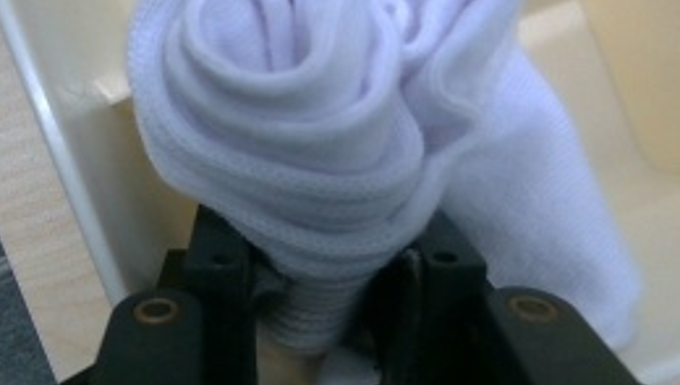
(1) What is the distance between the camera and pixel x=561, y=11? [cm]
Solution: 15.6
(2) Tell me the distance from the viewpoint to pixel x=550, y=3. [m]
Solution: 0.155
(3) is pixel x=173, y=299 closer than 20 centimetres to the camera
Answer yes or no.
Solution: Yes
